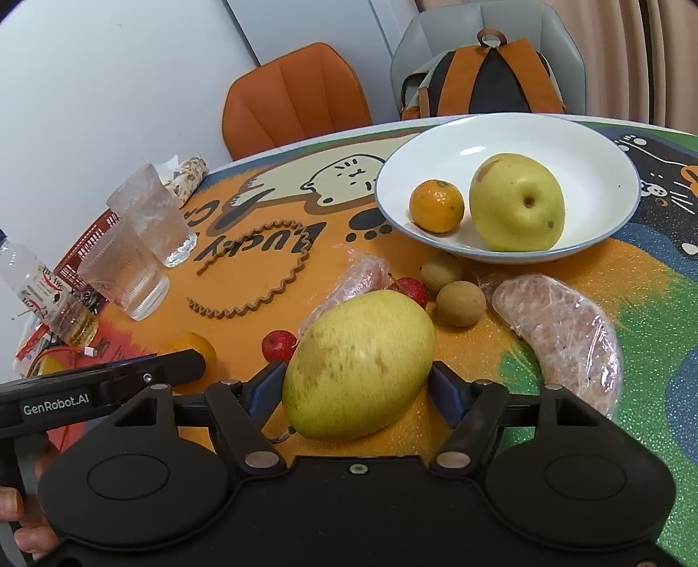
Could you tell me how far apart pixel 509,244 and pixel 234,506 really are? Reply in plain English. The distance separating pixel 509,244 and pixel 234,506 is roughly 6.6 inches.
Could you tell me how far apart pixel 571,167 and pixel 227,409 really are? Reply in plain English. The distance separating pixel 571,167 and pixel 227,409 is roughly 11.6 inches.
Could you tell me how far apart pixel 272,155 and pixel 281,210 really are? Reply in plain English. The distance separating pixel 272,155 and pixel 281,210 is roughly 9.2 inches.
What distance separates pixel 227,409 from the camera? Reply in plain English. In camera coordinates, pixel 227,409 has a depth of 3.0 inches.
